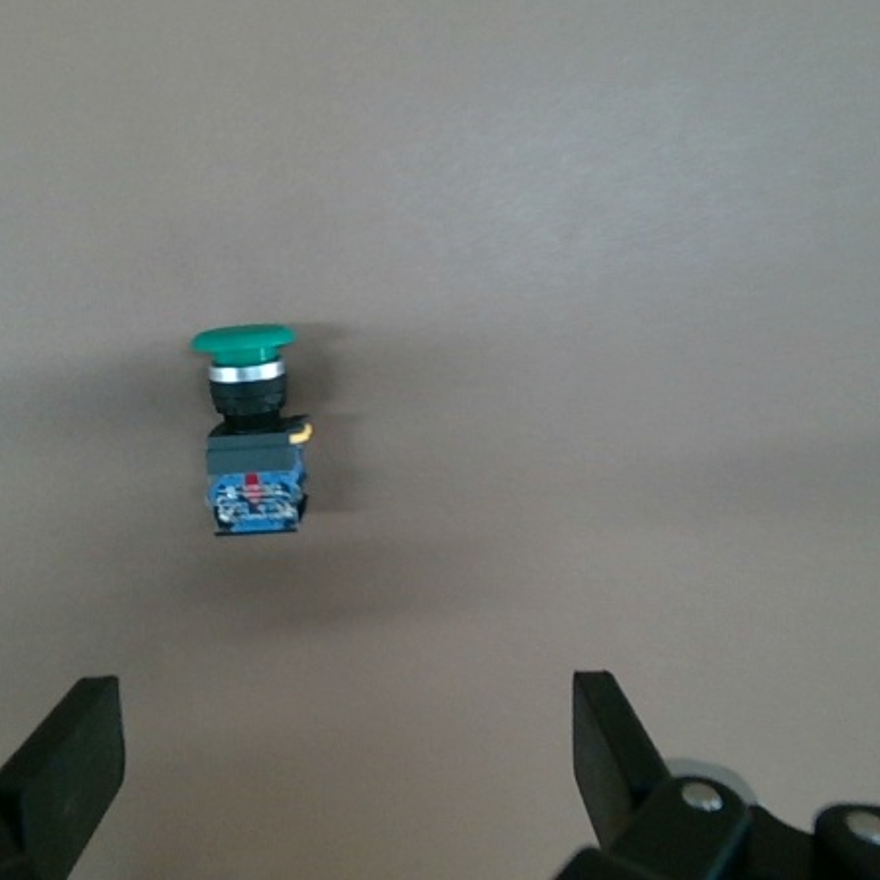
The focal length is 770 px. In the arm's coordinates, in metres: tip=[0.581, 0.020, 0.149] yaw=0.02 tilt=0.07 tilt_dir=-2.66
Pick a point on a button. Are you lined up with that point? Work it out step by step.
Button: at (252, 436)
Where the gripper would land: (390, 500)
Error right in the picture ≈ -0.049 m
Error up in the picture ≈ 0.032 m
Picture right, in the arm's axes = (cos(yaw), sin(yaw)) = (cos(0.02), sin(0.02)) = (1.000, 0.020)
Picture up, in the arm's axes = (-sin(yaw), cos(yaw)) = (-0.020, 1.000)
Move = error right · picture right + error up · picture up = -0.049 · (1.000, 0.020) + 0.032 · (-0.020, 1.000) = (-0.050, 0.031) m
Goal = tip + move = (0.581, 0.020) + (-0.050, 0.031) = (0.531, 0.051) m
Distance to move = √((-0.050)² + 0.031²) = 0.059 m
Lined up (within 0.02 m)? 0.059 ≥ 0.02, so no
